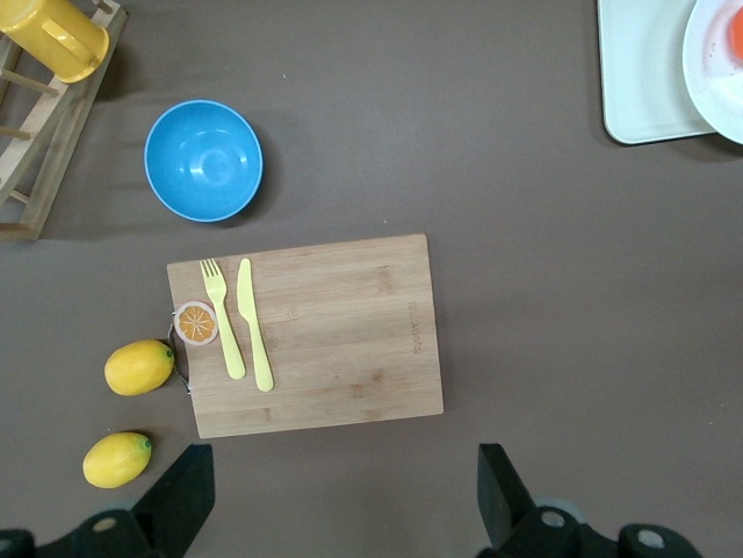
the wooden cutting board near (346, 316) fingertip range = 415 millimetres
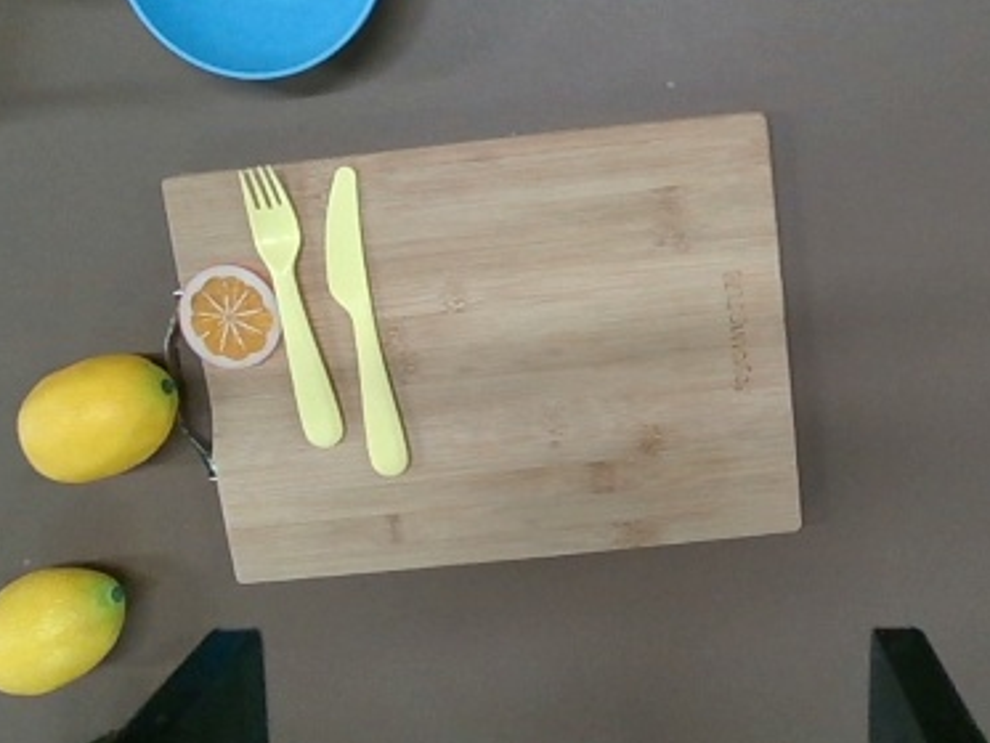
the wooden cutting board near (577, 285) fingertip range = 408 millimetres
